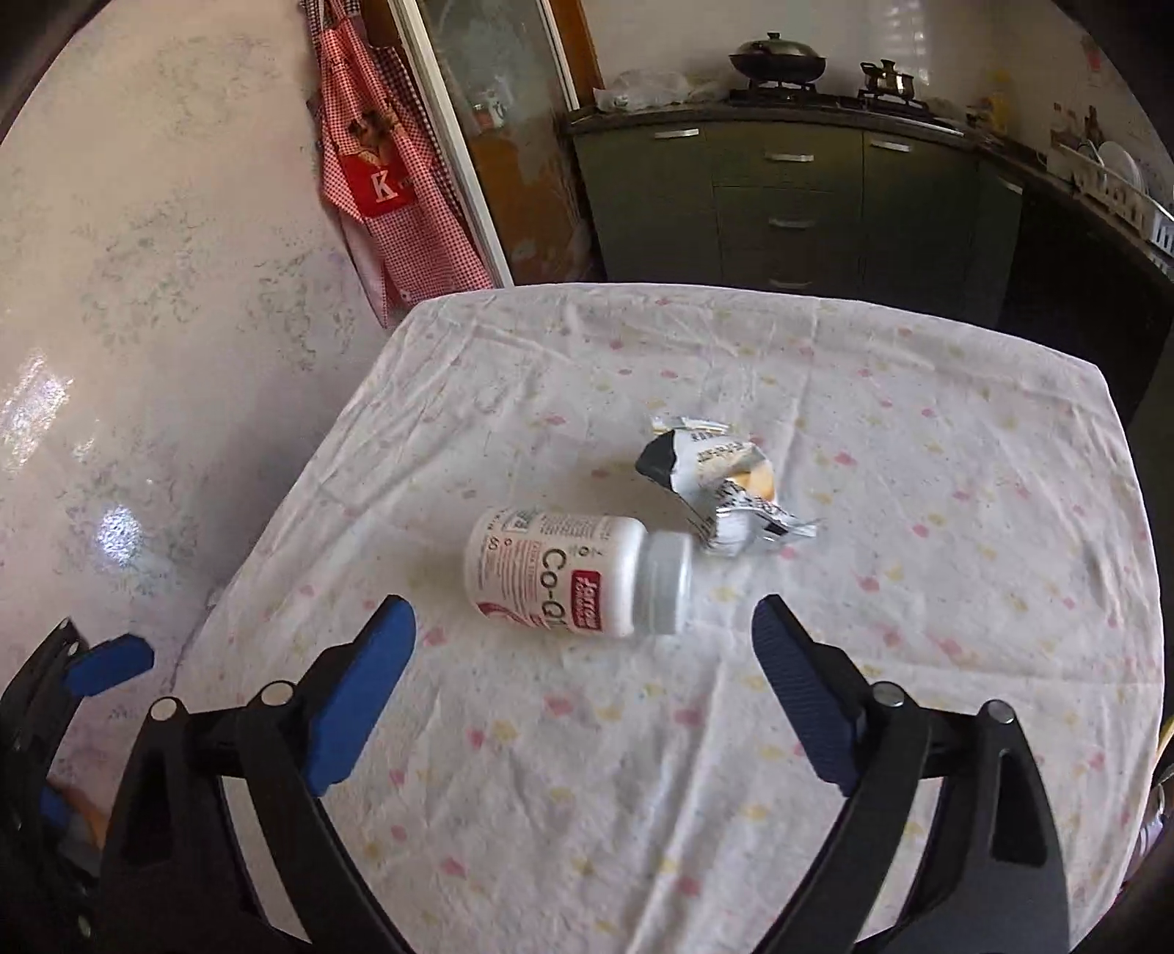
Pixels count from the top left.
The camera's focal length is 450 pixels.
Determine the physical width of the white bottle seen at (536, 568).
~0.043 m
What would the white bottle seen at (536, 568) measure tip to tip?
~0.082 m
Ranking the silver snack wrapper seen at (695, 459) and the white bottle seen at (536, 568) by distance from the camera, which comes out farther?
The silver snack wrapper
